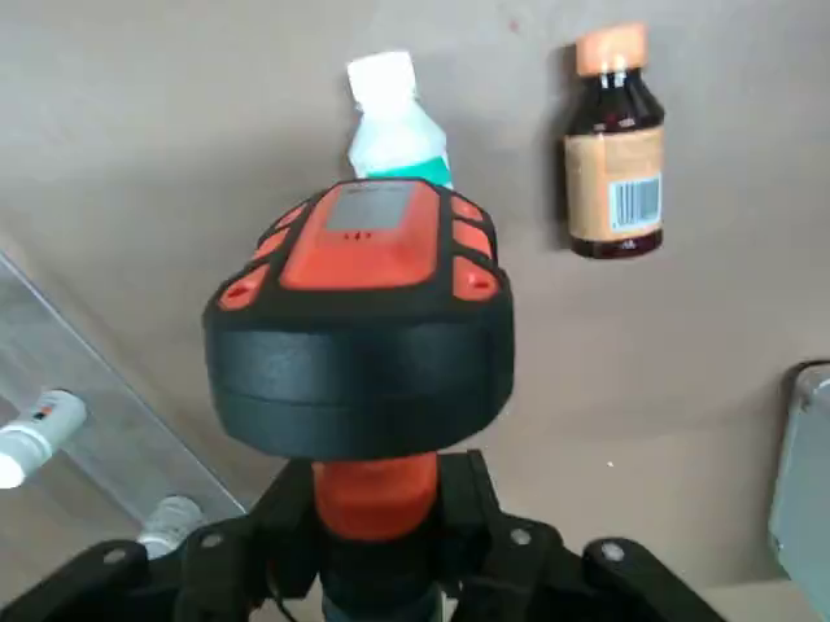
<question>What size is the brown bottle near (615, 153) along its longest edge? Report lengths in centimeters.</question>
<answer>9.9cm</answer>
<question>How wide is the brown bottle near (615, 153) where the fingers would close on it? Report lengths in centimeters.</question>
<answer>4.4cm</answer>
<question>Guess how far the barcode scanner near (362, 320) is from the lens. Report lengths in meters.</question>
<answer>0.077m</answer>
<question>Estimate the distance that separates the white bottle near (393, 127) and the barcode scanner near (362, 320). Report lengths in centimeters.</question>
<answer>16.4cm</answer>
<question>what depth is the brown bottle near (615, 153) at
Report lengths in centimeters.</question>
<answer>21.9cm</answer>
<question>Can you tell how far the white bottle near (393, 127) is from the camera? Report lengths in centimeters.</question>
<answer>21.9cm</answer>
